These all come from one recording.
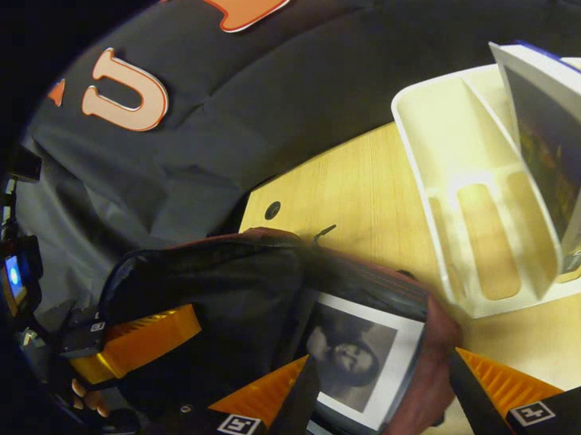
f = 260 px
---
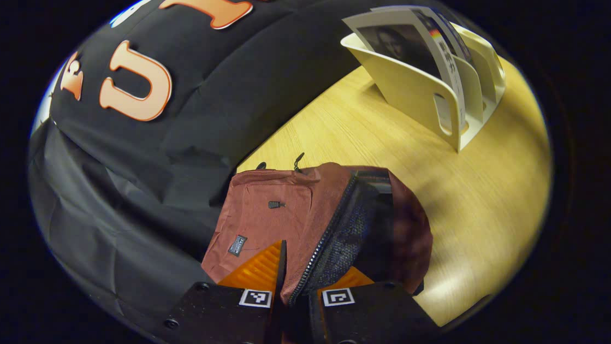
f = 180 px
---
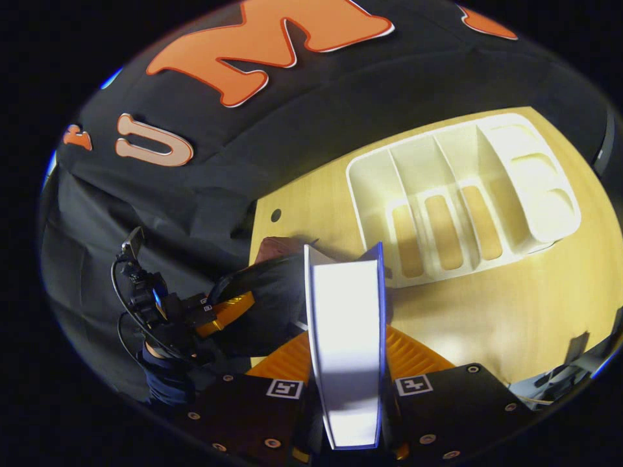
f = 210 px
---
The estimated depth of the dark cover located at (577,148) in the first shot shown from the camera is 6.5 cm.
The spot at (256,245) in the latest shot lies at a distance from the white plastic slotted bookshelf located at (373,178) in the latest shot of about 54.9 cm.
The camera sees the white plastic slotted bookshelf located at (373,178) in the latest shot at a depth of 37.3 cm.
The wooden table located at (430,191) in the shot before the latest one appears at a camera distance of 22.4 cm.
